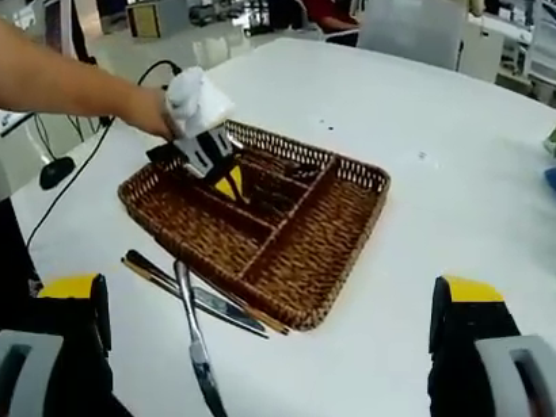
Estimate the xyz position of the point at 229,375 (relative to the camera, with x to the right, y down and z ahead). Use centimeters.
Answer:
(-5.1, 19.3, 28.1)

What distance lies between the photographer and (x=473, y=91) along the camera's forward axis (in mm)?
711

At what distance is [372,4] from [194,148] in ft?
3.679

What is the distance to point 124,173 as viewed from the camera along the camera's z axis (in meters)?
0.515

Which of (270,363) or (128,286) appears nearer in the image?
(270,363)

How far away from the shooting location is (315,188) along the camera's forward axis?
41.4 cm

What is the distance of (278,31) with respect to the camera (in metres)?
4.006

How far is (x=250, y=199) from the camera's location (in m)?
0.449

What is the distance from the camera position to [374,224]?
393 millimetres

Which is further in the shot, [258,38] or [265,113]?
[258,38]

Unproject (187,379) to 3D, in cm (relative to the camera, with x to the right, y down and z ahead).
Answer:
(-9.8, 20.3, 27.5)

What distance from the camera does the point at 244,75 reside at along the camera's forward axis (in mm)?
816

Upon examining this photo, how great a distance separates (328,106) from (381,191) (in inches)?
13.44

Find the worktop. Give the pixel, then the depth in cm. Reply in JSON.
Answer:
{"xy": [454, 203], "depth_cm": 42.5}

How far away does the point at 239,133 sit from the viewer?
0.535 meters

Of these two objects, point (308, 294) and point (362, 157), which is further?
point (362, 157)

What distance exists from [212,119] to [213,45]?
419.0 centimetres

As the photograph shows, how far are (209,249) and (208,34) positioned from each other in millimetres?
5012
